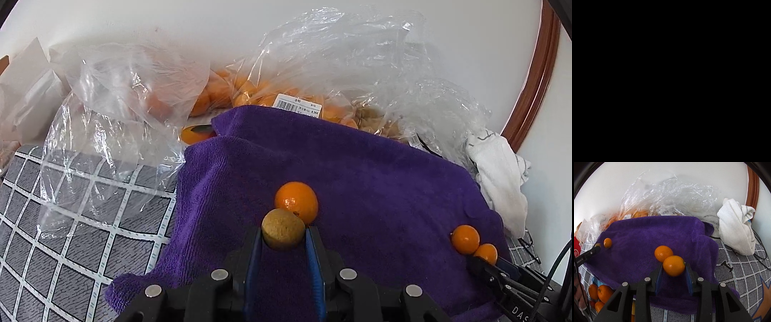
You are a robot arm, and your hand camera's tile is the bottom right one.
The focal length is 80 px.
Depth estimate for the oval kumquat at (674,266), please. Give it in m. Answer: 0.102 meters
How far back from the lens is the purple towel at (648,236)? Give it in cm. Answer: 20.1 centimeters
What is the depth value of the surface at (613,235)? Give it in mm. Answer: 205 millimeters
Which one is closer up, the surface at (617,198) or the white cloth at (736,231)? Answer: The white cloth at (736,231)
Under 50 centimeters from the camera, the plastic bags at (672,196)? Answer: Yep
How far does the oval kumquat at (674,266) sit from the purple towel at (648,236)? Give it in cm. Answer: 13.5 centimeters
